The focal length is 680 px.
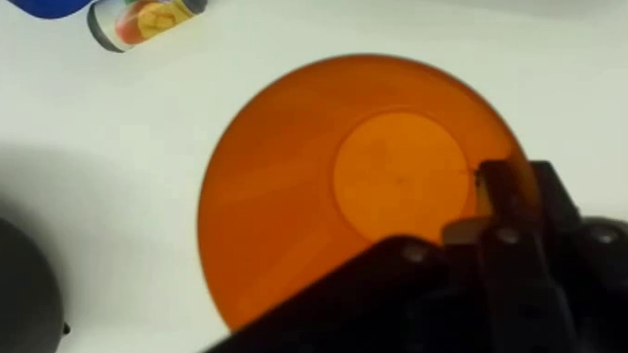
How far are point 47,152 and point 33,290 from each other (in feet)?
0.240

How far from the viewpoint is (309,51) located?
0.351 meters

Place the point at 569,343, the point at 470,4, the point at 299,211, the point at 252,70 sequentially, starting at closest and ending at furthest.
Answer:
the point at 569,343 → the point at 299,211 → the point at 470,4 → the point at 252,70

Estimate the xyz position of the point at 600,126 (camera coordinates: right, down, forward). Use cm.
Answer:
(15.1, -2.6, 34.1)

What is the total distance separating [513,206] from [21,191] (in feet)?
1.069

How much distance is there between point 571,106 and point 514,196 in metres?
0.220

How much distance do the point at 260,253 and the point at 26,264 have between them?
9.57 inches

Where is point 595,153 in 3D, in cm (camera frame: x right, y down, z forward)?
(14.9, -1.2, 34.5)

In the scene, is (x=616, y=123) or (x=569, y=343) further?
(x=616, y=123)

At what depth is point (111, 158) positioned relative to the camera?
382mm

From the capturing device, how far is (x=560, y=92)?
13.34 inches

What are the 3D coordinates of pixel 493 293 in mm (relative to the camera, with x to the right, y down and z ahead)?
(27, 18, 101)

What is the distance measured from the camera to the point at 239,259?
17.5 centimetres

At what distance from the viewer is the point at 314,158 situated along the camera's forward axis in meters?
0.178

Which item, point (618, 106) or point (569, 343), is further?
point (618, 106)

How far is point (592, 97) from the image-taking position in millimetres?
337

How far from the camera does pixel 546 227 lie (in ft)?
0.444

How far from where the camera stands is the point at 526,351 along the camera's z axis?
8.9cm

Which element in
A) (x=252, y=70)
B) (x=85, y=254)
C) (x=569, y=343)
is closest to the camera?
(x=569, y=343)

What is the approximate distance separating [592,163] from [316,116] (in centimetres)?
22.6

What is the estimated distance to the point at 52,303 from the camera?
0.385 m

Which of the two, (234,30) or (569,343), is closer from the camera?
(569,343)

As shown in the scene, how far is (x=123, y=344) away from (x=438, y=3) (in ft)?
0.867
